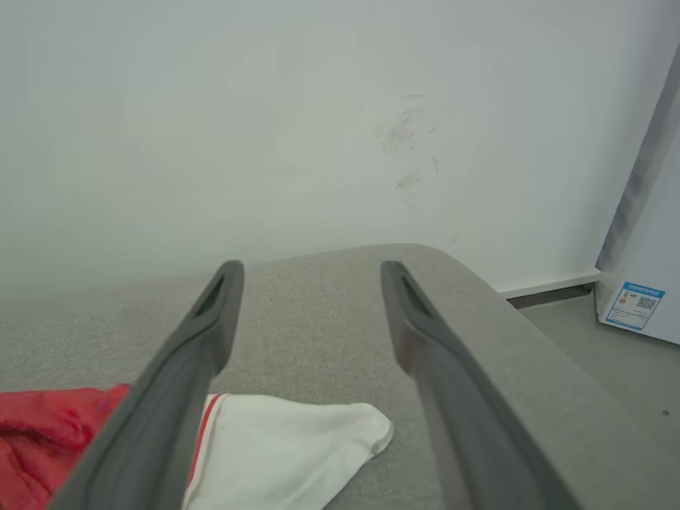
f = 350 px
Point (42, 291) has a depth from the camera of five hundred fifty-three millimetres.
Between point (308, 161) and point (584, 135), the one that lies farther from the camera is point (584, 135).
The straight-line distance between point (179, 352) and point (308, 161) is five hundred thirty-six millimetres.
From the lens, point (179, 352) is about seventy-three millimetres away.
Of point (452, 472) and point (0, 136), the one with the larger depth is point (0, 136).
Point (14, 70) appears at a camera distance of four hundred eight millimetres.
